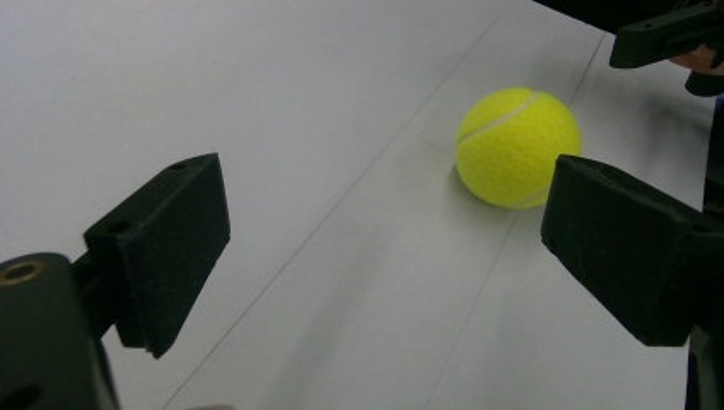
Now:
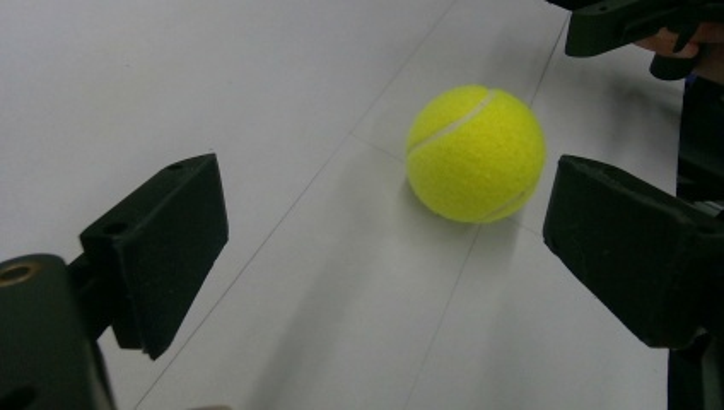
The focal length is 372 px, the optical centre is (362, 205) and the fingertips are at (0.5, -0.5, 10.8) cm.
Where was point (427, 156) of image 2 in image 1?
[478, 144]
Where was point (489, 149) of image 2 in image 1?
[532, 139]
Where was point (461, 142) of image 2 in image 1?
[508, 133]
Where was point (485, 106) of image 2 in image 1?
[531, 104]
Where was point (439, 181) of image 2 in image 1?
[487, 166]
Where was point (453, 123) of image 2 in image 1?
[502, 117]
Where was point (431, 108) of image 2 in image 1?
[481, 105]
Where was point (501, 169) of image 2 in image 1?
[542, 157]
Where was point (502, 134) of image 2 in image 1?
[545, 127]
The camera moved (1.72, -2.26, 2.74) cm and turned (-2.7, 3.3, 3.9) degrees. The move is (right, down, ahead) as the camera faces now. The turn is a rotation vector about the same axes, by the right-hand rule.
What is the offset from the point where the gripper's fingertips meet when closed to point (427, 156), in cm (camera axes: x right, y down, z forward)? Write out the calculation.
Same point in image 1: (478, 144)
Lens distortion: small
With the camera's turn undone = (478, 144) rotated by (2.7, -3.3, -3.9) degrees = (451, 120)
Shift in y = 120 − 156 = -36 px
Pixels from centre = 120 − 205 = -85 px
Depth = (focal length × move down − pixels from centre × move ahead) ÷ shift = (372 × (-2.26) − (-85) × 2.74) ÷ (-36) = (-840.72 − (-232.9)) ÷ (-36) = -607.82 ÷ (-36) = 16.9 cm
Right of the camera = (x − centre x) × depth ÷ focal length = (427 − 362) × 16.9 ÷ 372 = 3.0 cm
Down from the camera = (y − centre y) × depth ÷ focal length = (156 − 205) × 16.9 ÷ 372 = -2.2 cm
From the fingertips = (right, down, depth) − fingertips = (3.0, -2.2, 16.9) − (0.5, -0.5, 10.8) = (2.5, -1.7, 6.1) cm
Between the fingers? no
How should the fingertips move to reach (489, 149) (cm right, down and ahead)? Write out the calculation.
Same point in image 1: (532, 139)
Lens distortion: small
With the camera's turn undone = (532, 139) rotated by (2.7, -3.3, -3.9) degrees = (503, 112)
Shift in y = 112 − 149 = -37 px
Pixels from centre = 112 − 205 = -93 px
Depth = (focal length × move down − pixels from centre × move ahead) ÷ shift = (372 × (-2.26) − (-93) × 2.74) ÷ (-37) = (-840.72 − (-254.82)) ÷ (-37) = -585.9 ÷ (-37) = 15.8 cm
Right of the camera = (x − centre x) × depth ÷ focal length = (489 − 362) × 15.8 ÷ 372 = 5.4 cm
Down from the camera = (y − centre y) × depth ÷ focal length = (149 − 205) × 15.8 ÷ 372 = -2.4 cm
From the fingertips = (right, down, depth) − fingertips = (5.4, -2.4, 15.8) − (0.5, -0.5, 10.8) = (4.9, -1.9, 5.0) cm
Between the fingers? no
